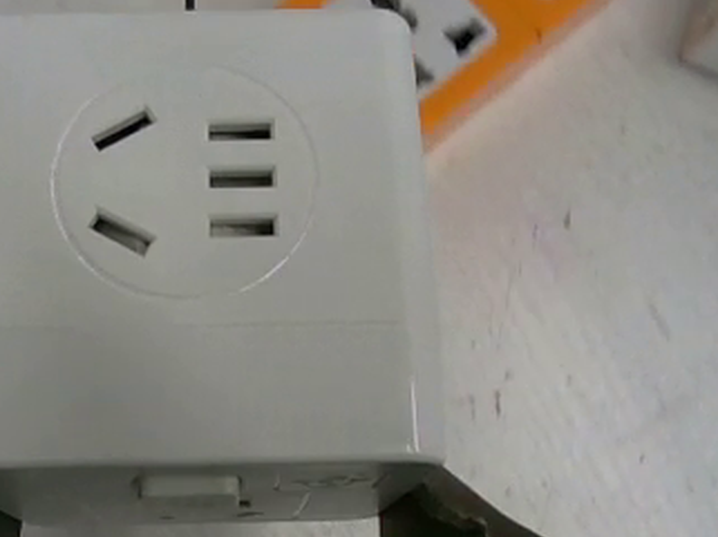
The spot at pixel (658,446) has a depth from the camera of 248 mm.
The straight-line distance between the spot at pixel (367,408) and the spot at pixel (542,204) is 176 mm.
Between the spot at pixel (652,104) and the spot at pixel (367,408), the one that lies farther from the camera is the spot at pixel (652,104).
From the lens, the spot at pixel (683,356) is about 258 mm away.
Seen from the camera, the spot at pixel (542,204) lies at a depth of 260 mm.
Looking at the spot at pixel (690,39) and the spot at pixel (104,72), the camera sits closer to the spot at pixel (104,72).
